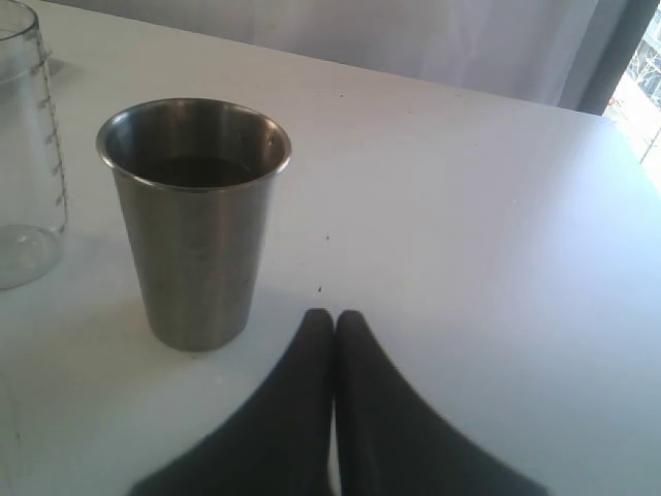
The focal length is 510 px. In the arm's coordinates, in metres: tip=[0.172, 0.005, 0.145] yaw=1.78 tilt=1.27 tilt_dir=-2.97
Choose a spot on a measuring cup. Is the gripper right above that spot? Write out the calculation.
Measuring cup: pixel (33, 193)
Going straight down, the gripper lands: below the picture
Error right in the picture ≈ -0.158 m
Error up in the picture ≈ 0.170 m
Picture right, in the arm's axes = (cos(yaw), sin(yaw)) = (cos(1.78), sin(1.78)) = (-0.208, 0.978)
Picture up, in the arm's axes = (-sin(yaw), cos(yaw)) = (-0.978, -0.208)
Move = error right × picture right + error up × picture up = -0.158 × (-0.208, 0.978) + 0.170 × (-0.978, -0.208) = (-0.133, -0.190) m
Goal = tip + move = (0.172, 0.005) + (-0.133, -0.190) = (0.039, -0.185) m
Distance to move = √((-0.133)² + (-0.190)²) = 0.232 m
Lined up (within 0.02 m)? 0.232 ≥ 0.02, so no
